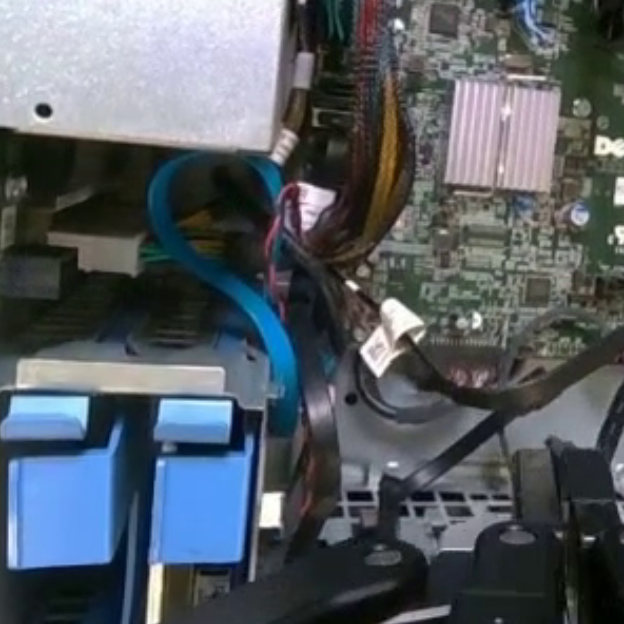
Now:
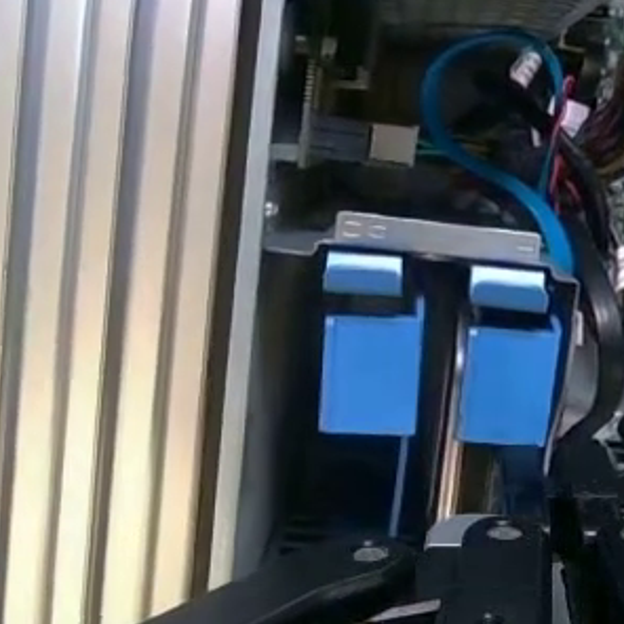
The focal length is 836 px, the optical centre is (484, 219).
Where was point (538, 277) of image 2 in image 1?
[226, 405]
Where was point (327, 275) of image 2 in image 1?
[6, 423]
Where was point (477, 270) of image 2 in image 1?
[165, 404]
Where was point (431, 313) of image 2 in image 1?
[128, 441]
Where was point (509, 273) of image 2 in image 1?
[196, 404]
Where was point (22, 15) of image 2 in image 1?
out of view
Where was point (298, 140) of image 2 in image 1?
out of view
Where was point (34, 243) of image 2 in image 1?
out of view
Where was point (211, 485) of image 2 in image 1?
out of view
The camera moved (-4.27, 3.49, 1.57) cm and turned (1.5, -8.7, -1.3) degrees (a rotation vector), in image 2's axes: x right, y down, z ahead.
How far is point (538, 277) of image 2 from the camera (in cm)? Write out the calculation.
Match in image 1: (226, 405)
Lens distortion: small
With the camera's turn undone = (226, 405) rotated by (-1.5, 8.7, 1.3) degrees = (354, 417)
Disparity in x = 354 - 538 = -184 px
Pixels from centre = 354 - 484 = -130 px
Depth = (focal length * move right - pixels from centre * move ahead) / disparity = (836 * (-4.27) - (-130) * 1.57) / (-184) = (-3569.72 - (-204.1)) / (-184) = -3365.62 / (-184) = 18.3 cm
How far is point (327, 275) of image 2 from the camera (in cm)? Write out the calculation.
Match in image 1: (6, 423)
Lens distortion: small
With the camera's turn undone = (6, 423) rotated by (-1.5, 8.7, 1.3) degrees = (155, 422)
Disparity in x = 155 - 327 = -172 px
Pixels from centre = 155 - 484 = -329 px
Depth = (focal length * move right - pixels from centre * move ahead) / disparity = (836 * (-4.27) - (-329) * 1.57) / (-172) = (-3569.72 - (-516.53)) / (-172) = -3053.19 / (-172) = 17.8 cm
